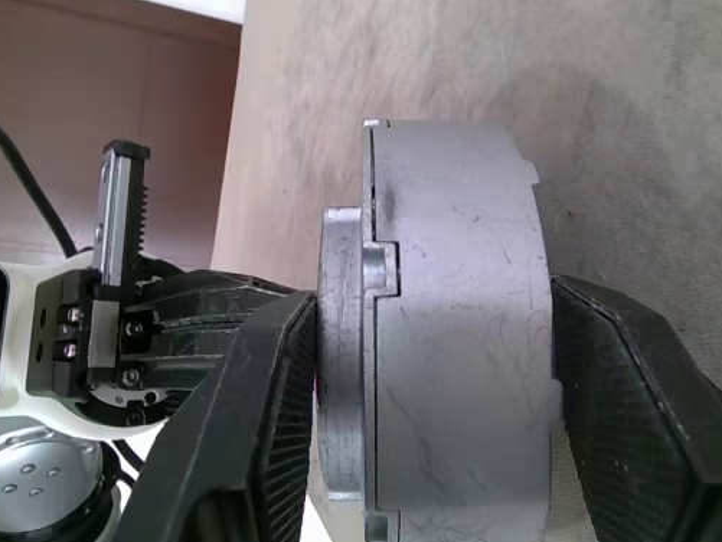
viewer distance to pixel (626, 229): 10.0 centimetres
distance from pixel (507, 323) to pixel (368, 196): 2.9 centimetres
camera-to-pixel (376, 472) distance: 8.2 centimetres
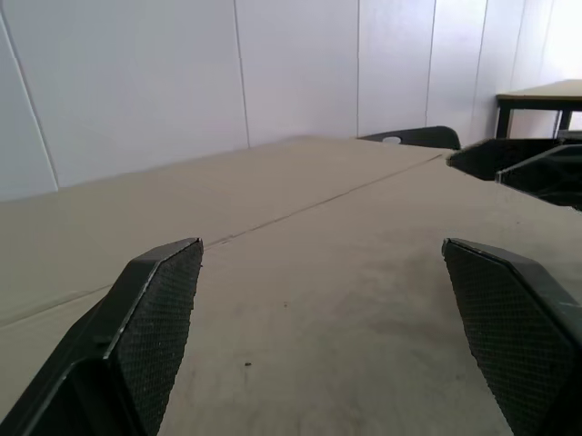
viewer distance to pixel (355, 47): 87.6 centimetres
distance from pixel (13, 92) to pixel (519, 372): 64.5 centimetres
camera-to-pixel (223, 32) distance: 67.9 centimetres
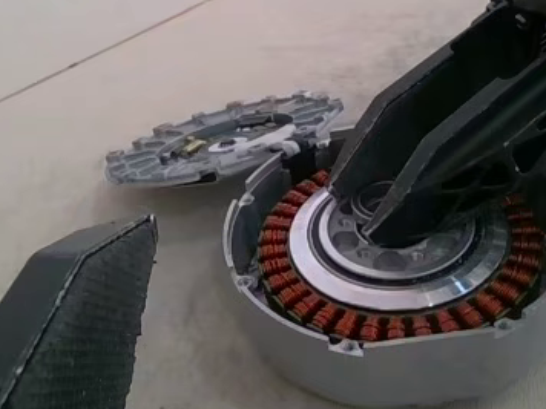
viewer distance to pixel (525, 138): 13.3 centimetres
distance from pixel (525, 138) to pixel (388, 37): 19.0 centimetres
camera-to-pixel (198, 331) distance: 17.6 centimetres
